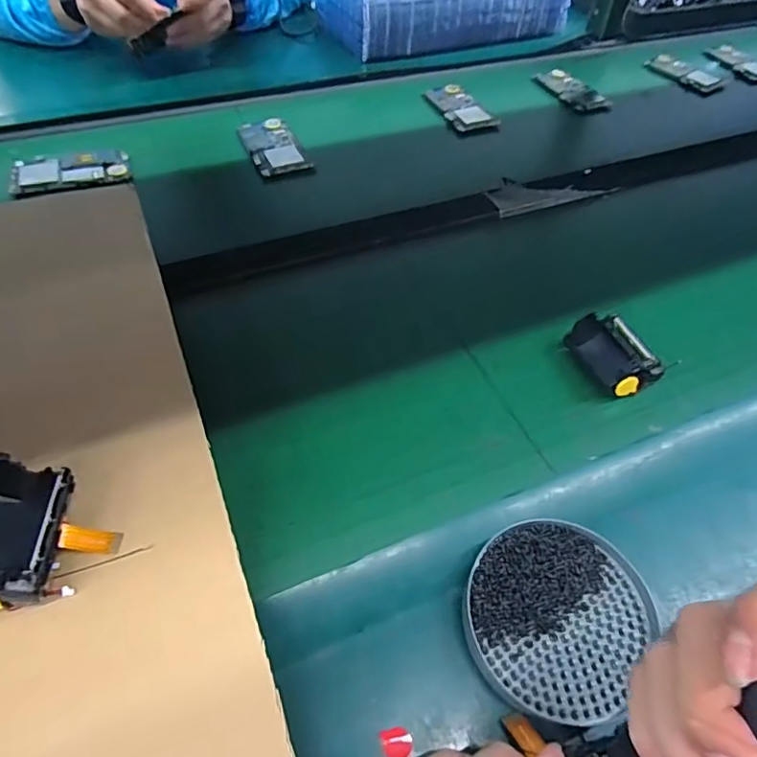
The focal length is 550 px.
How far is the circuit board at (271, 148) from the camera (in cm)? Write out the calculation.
Edges: (238, 128), (312, 169)
Actual span: about 10.4 cm
Span in the image = sqrt((312 - 238)^2 + (169 - 128)^2) = 85 px
Depth = focal length * actual span / span in the image = 550 * 10.4 / 85 = 67.3 cm
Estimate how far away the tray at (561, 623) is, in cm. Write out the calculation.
Edges: (561, 520), (561, 726)
Actual span: about 12.6 cm
Span in the image = 726 - 520 = 206 px
Depth = focal length * actual span / span in the image = 550 * 12.6 / 206 = 33.6 cm
